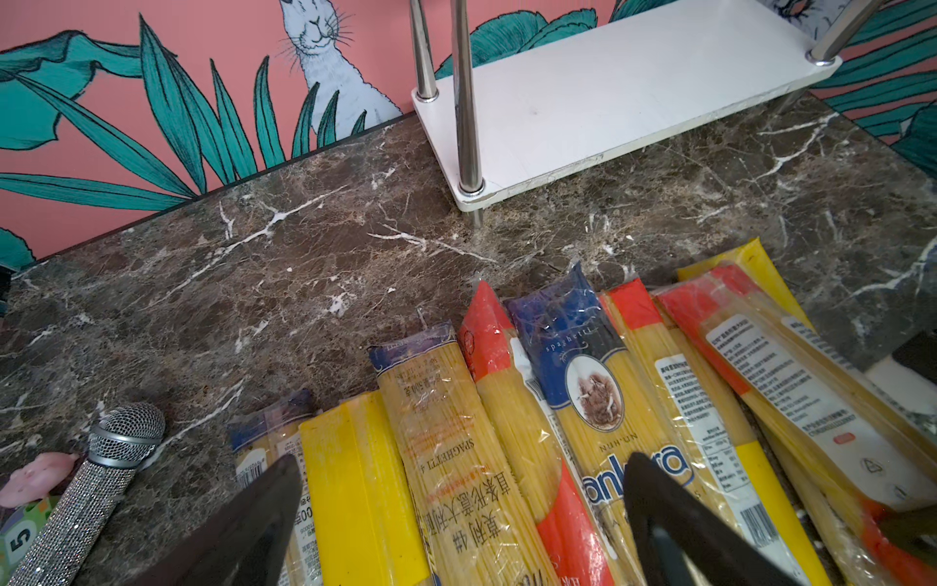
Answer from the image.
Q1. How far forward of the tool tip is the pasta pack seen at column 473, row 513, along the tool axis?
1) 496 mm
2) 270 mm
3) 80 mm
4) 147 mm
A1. 3)

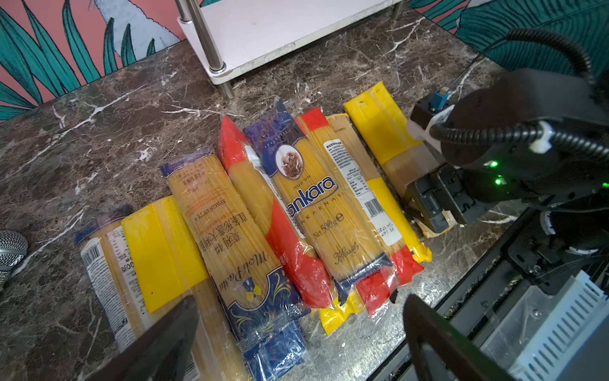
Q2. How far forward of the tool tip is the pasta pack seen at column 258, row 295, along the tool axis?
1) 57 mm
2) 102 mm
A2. 2)

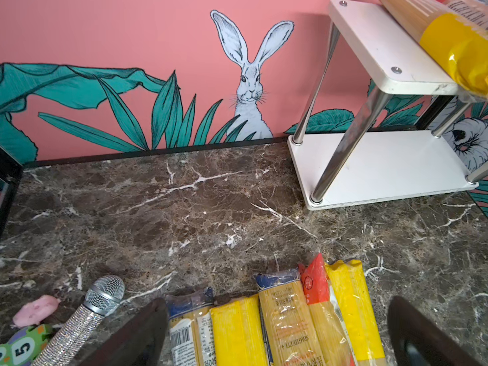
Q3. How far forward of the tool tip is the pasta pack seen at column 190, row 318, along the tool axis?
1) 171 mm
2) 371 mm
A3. 1)

